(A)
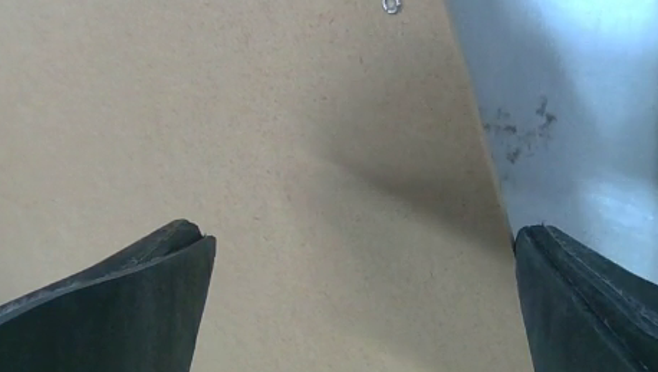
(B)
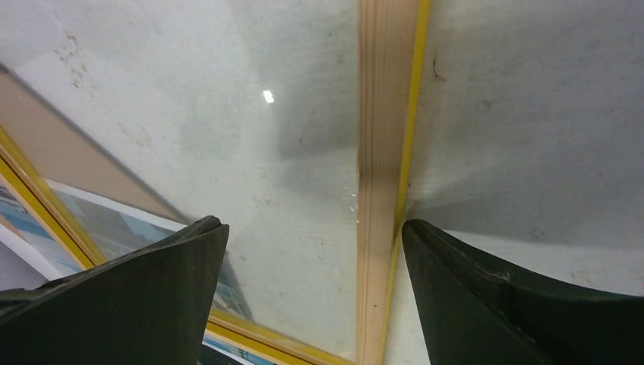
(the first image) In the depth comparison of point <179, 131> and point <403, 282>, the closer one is point <403, 282>.
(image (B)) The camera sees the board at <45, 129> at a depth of 23 centimetres.
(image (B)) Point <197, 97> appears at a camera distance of 16 centimetres.
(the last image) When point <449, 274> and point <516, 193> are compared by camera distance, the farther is point <516, 193>.
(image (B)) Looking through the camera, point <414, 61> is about 10 centimetres away.
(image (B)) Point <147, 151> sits 21 centimetres from the camera.
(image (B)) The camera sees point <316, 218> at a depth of 18 centimetres.
